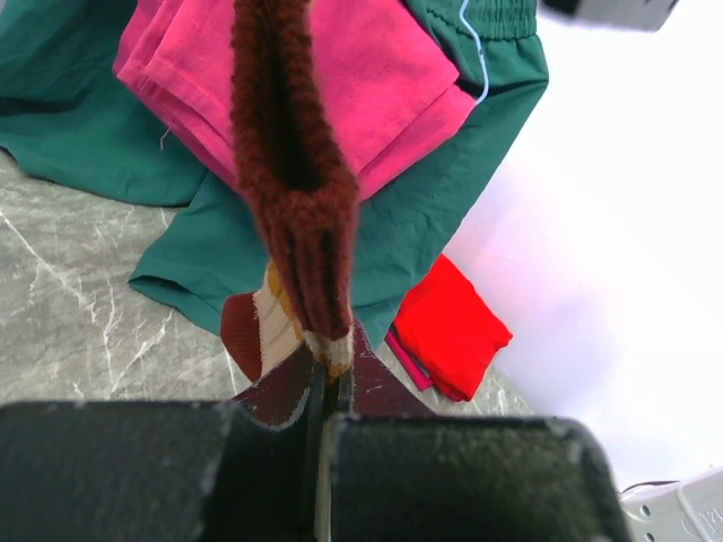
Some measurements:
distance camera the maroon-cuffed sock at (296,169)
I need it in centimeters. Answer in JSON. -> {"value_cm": 6.5}
